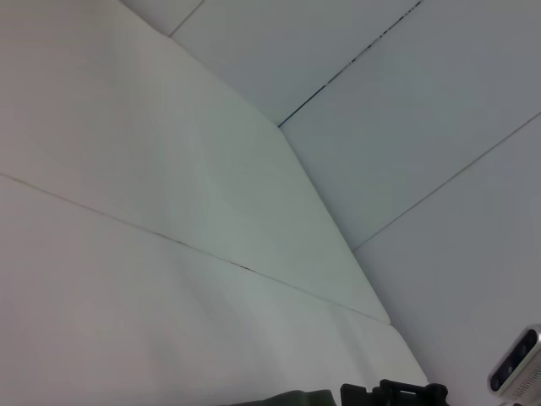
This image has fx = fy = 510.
Point x=222, y=119 is more remote from the camera than point x=173, y=123 by 21 cm.
Along the optical axis, point x=316, y=157 is offset behind point x=152, y=98 by 46 cm.
Along the camera's viewing axis, point x=128, y=314 is 40 cm out.
Point x=331, y=41 sits 113 cm from the camera.
Point x=303, y=154 is at a depth of 121 cm.
Point x=331, y=41 and point x=316, y=157 are 25 cm apart.
